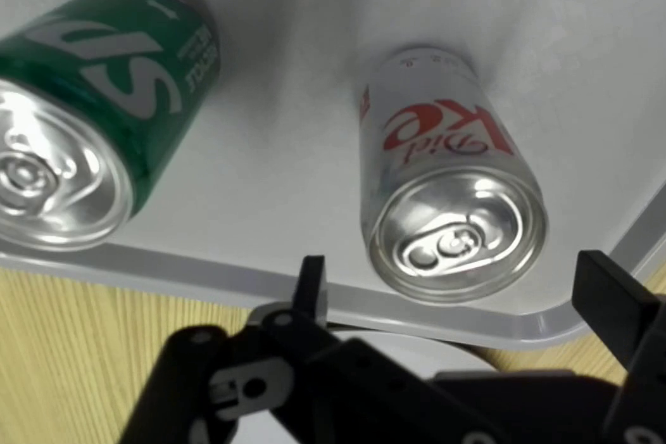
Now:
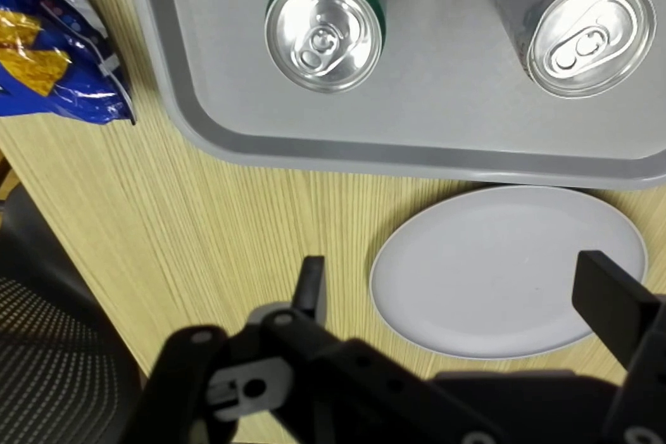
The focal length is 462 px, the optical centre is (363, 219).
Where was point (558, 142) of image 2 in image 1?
hidden
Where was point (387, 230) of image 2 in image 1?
hidden
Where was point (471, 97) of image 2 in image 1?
[331, 224]
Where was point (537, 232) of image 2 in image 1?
hidden
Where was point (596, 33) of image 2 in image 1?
[466, 233]
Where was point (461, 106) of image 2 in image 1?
[319, 232]
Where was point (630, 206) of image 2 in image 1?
[506, 362]
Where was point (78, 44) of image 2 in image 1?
out of view
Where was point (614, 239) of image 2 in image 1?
hidden
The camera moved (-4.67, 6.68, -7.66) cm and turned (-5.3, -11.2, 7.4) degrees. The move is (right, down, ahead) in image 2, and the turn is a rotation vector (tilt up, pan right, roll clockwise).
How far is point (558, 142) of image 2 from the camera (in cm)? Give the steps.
In image 1: hidden, so can't triangulate
Estimated depth ≈ 36.2 cm
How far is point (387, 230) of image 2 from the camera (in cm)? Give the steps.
In image 1: hidden, so can't triangulate
Estimated depth ≈ 44.1 cm
